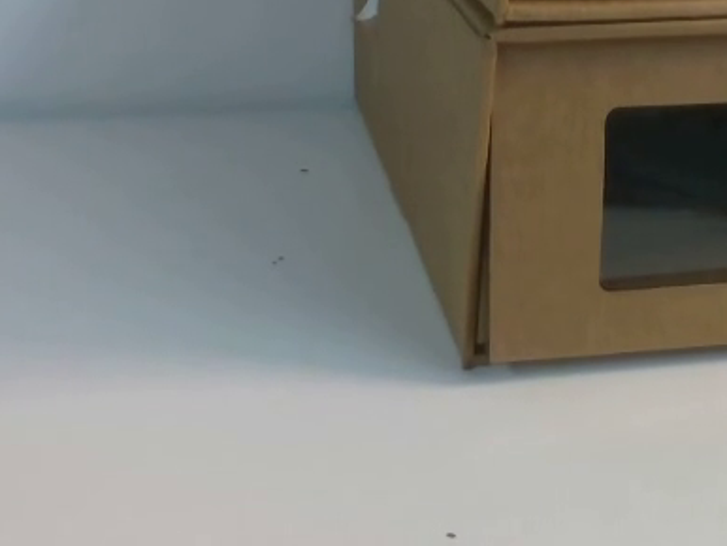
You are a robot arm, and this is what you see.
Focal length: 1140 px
### is point [605, 475] behind point [673, 356] depth-wise
No.

### What's farther from the viewpoint: point [368, 543] or point [443, 16]?
Point [443, 16].

### From the camera, how far is point [392, 272]?
53.9 centimeters.

